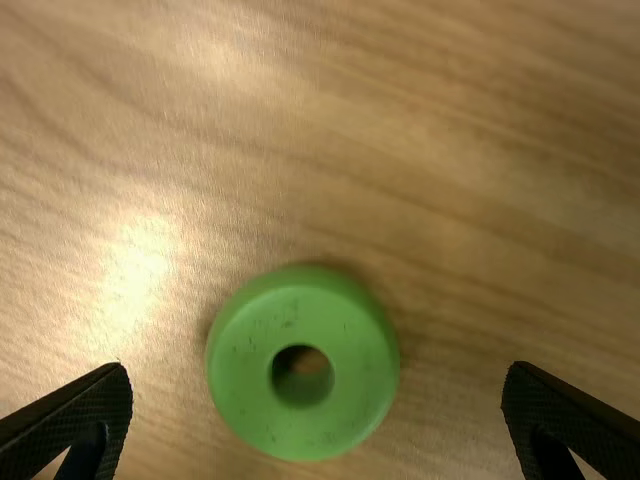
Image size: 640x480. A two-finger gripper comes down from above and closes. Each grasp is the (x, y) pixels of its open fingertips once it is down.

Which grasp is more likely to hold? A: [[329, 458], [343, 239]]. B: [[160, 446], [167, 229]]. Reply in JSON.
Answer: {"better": "A", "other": "misses"}

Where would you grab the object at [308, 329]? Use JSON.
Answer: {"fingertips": [[178, 332], [428, 368]]}

